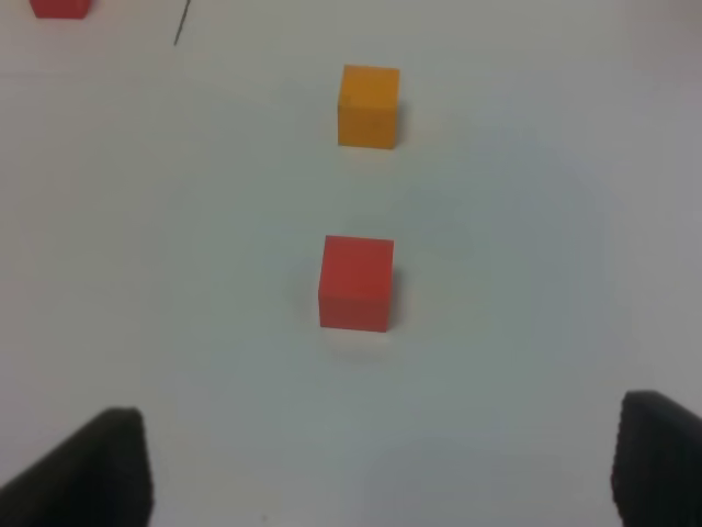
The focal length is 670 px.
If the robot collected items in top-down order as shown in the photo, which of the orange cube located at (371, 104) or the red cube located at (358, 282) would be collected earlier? the orange cube
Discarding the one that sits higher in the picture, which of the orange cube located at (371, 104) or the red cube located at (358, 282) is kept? the red cube
